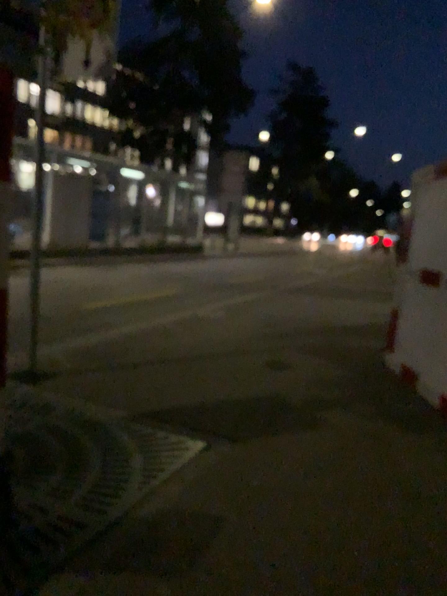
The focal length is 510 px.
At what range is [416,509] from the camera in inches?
103

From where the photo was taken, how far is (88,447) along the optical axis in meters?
3.01

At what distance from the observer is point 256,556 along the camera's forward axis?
2.13 meters

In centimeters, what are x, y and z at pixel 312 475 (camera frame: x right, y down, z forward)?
(51, 104, 288)

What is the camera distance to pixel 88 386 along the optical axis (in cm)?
400

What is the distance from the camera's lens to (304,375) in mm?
4926

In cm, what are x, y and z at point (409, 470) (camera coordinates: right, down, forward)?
(112, 107, 304)

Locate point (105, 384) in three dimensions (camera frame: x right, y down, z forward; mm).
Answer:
(-951, 748, 4090)

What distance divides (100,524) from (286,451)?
1295 millimetres

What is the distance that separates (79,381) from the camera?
4.08 meters

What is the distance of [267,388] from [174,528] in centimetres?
221

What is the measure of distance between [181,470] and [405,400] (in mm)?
2377

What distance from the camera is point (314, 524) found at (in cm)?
240

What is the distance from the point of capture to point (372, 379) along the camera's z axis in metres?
4.93

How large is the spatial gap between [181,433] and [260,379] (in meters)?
1.47

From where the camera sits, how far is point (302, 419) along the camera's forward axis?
3727 mm
